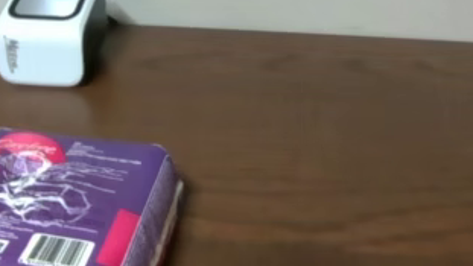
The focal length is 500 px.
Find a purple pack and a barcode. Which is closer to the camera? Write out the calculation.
Purple pack: at (64, 201), depth ≈ 26.2 cm
Barcode: at (53, 251), depth ≈ 23.4 cm
Compare the depths: 23.4 < 26.2
Closer to the camera: barcode
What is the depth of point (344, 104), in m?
0.458
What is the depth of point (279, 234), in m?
0.322
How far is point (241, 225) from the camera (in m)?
0.329
